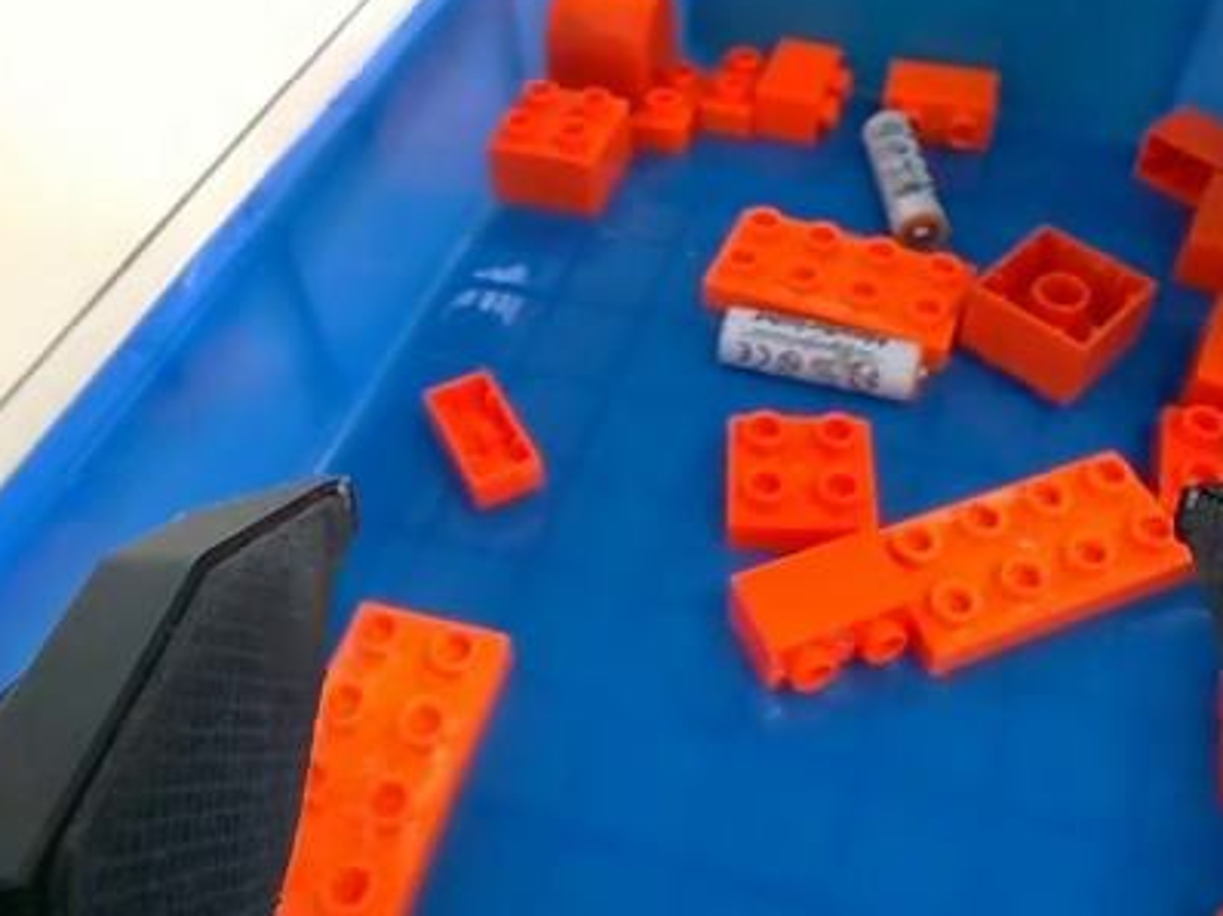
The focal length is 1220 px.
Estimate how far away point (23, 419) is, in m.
0.285
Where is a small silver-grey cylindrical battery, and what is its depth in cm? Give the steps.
Pixel: (775, 345)
Edges: (720, 332), (921, 375)
Apparent size = √((921 − 720)² + (375 − 332)²) = 206 px
Physical size ≈ 4.6 cm
Depth = focal length × physical size ÷ apparent size = 1220 × 4.6 ÷ 206 = 27.2 cm
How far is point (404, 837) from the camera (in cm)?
19.9
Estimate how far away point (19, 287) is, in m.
0.319
